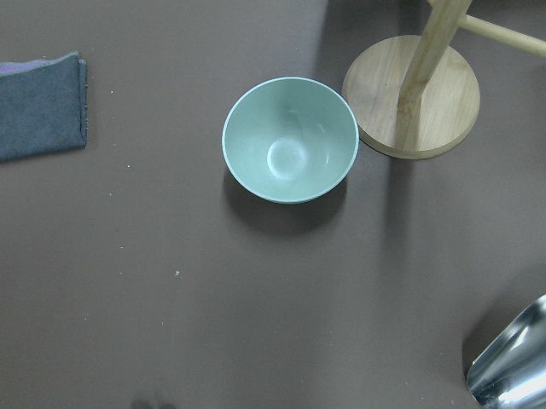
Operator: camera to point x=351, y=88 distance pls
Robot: Approx. 44.2 cm.
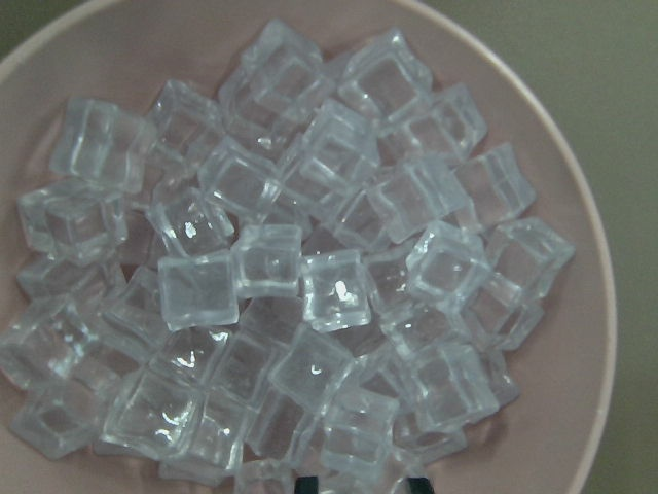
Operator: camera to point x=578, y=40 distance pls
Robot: Approx. 27.8 cm.
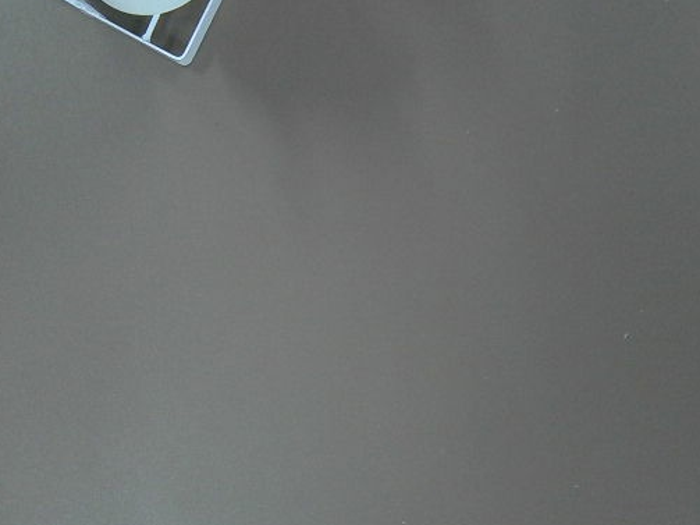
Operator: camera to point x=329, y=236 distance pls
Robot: Approx. 40.6 cm.
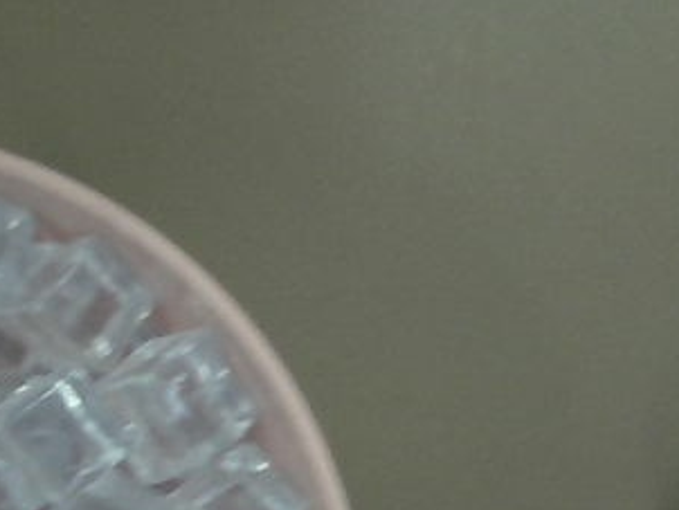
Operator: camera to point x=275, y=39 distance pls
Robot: Approx. 32.0 cm.
